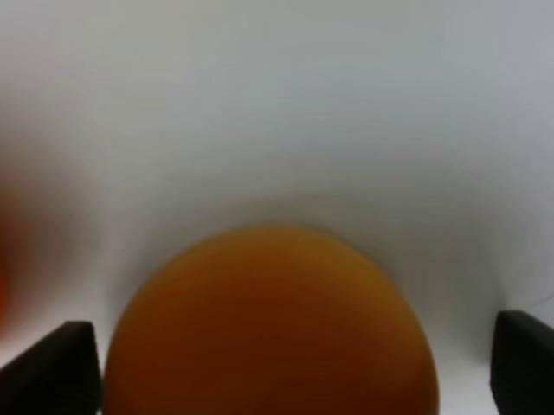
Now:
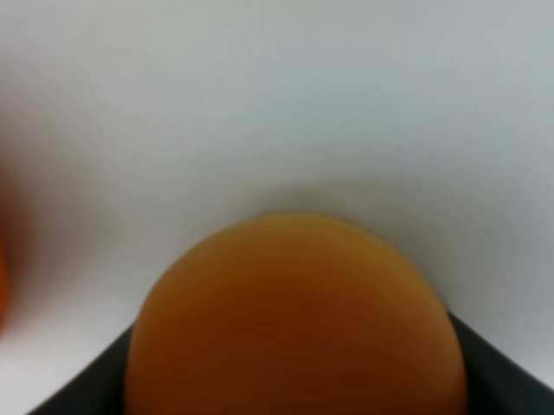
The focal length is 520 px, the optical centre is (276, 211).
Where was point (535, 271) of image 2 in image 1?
[493, 278]
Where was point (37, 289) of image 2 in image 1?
[42, 300]
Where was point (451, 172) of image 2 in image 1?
[412, 189]
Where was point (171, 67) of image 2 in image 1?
[161, 100]
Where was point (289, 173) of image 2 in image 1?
[268, 191]
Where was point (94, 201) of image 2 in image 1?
[93, 220]
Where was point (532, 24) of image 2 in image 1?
[478, 57]
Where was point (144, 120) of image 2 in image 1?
[138, 146]
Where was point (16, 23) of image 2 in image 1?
[23, 63]
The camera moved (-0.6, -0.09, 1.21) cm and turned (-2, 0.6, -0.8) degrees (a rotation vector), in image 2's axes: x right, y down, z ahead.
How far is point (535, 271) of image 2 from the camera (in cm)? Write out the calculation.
Match in image 1: (493, 278)
Lens distortion: small
Without the rotation = (493, 278) rotated by (2, -0.6, 0.8) degrees = (485, 262)
Shift in x = 485 - 535 = -50 px
Pixels from centre = 485 - 276 = 209 px
Depth = (focal length × move right - pixels from centre × move ahead) / shift = (520 × (-0.6) - 209 × 1.21) / (-50) = (-312 - 252.89) / (-50) = -564.89 / (-50) = 11.3 cm
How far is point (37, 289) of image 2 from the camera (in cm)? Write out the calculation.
Match in image 1: (42, 300)
Lens distortion: small
Without the rotation = (42, 300) rotated by (2, -0.6, 0.8) degrees = (36, 278)
Shift in y = 278 - 289 = -11 px
Pixels from centre = 278 - 211 = 67 px
Depth = (focal length × move down - pixels from centre × move ahead) / shift = (520 × (-0.09) - 67 × 1.21) / (-11) = (-46.8 - 81.07) / (-11) = -127.87 / (-11) = 11.6 cm
